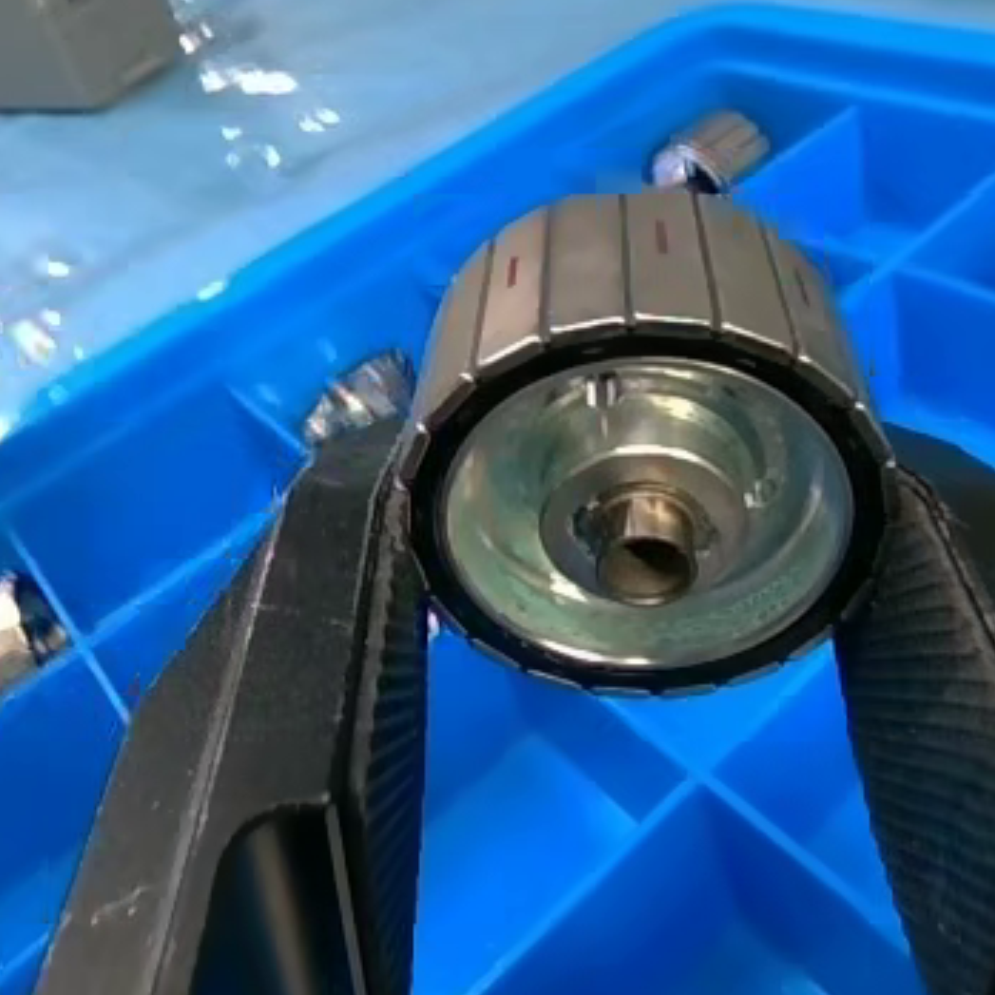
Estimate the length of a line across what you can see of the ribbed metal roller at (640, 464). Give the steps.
Physical span ≈ 3.9 cm
Opposite edges: (550, 205), (716, 682)
Span in pixels = sqrt((716 - 550)^2 + (682 - 205)^2) = 505 px
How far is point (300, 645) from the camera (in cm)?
6.6
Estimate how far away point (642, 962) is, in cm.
14.8
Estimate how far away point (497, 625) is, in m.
0.085
